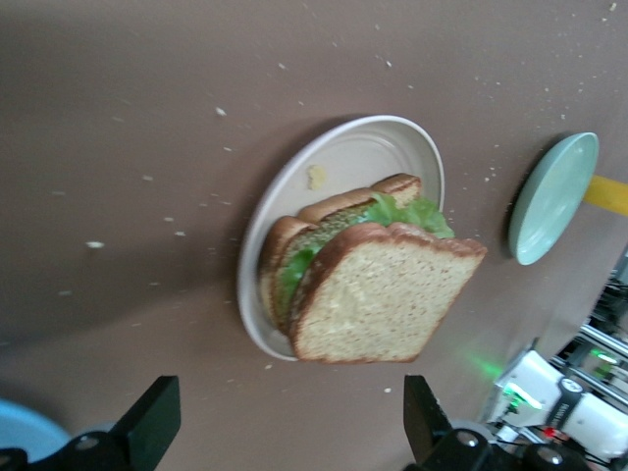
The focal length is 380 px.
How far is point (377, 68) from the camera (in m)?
0.260
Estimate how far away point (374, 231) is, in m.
0.226
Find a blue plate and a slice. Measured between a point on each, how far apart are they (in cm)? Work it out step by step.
Blue plate: pixel (554, 188), depth ≈ 56.4 cm
Slice: pixel (380, 287), depth ≈ 24.7 cm
Offset across the image ≈ 33.2 cm
Depth offset = 56.4 - 24.7 = 31.7 cm
Distance = √(offset across the image² + depth offset²) = √(33.2² + 31.7²) = 45.9 cm
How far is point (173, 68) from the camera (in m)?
0.181
